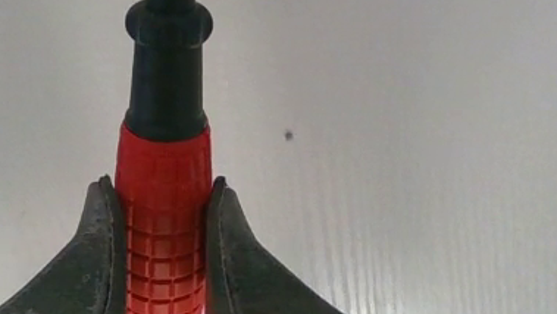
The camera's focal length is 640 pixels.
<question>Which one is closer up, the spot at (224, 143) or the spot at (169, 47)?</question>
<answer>spot at (169, 47)</answer>
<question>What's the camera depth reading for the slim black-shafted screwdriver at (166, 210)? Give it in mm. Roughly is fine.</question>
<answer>129</answer>
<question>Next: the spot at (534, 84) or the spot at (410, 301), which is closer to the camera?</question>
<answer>spot at (534, 84)</answer>
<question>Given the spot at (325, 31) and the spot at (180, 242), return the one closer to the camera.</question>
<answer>spot at (180, 242)</answer>
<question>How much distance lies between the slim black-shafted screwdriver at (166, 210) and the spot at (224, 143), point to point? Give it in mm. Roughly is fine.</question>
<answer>90</answer>
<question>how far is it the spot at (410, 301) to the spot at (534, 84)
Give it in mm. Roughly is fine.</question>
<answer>94</answer>
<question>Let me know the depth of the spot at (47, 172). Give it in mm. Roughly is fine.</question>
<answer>214</answer>
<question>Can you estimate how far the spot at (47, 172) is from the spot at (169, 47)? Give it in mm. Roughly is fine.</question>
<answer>117</answer>
